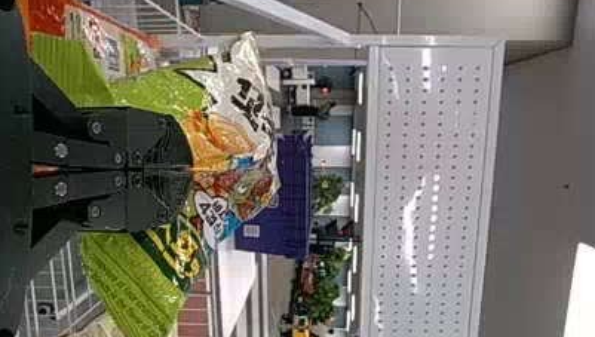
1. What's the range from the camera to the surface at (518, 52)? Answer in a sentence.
In this image, the depth of the surface at (518, 52) is roughly 2.21 m.
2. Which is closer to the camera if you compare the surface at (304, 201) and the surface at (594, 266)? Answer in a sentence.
Measured from the camera, the closer of the surface at (304, 201) and the surface at (594, 266) is the surface at (304, 201).
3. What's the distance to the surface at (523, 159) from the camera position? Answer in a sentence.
The image puts the surface at (523, 159) at a depth of 2.36 m.
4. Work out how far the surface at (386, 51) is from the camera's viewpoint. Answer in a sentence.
The z-distance from the camera to the surface at (386, 51) is 0.45 m.
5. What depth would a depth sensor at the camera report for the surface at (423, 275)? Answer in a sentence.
Along the camera's viewing axis, the surface at (423, 275) is 0.51 m out.
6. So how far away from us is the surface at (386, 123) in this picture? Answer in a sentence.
The image puts the surface at (386, 123) at a depth of 0.47 m.
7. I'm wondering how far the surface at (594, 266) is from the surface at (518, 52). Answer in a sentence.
The real-world distance between the surface at (518, 52) and the surface at (594, 266) is approximately 1.43 m.
